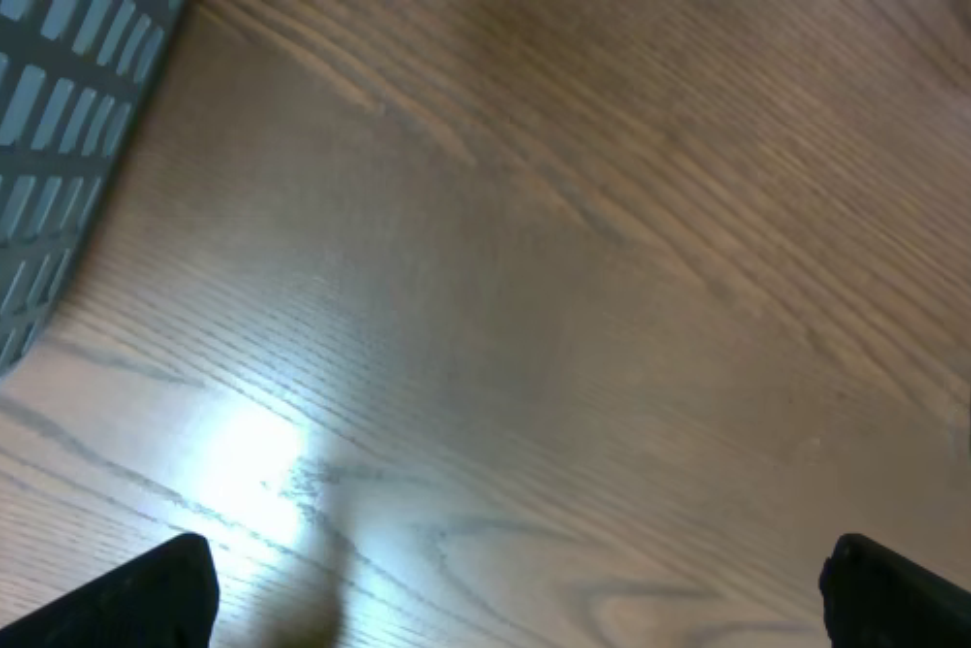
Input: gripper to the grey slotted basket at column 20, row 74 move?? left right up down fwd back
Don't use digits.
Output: One hundred fifty-one millimetres left, then sixty-four millimetres up, then one hundred thirty-eight millimetres forward
